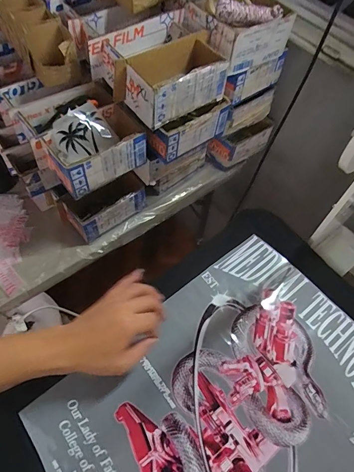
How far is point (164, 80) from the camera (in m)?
0.53
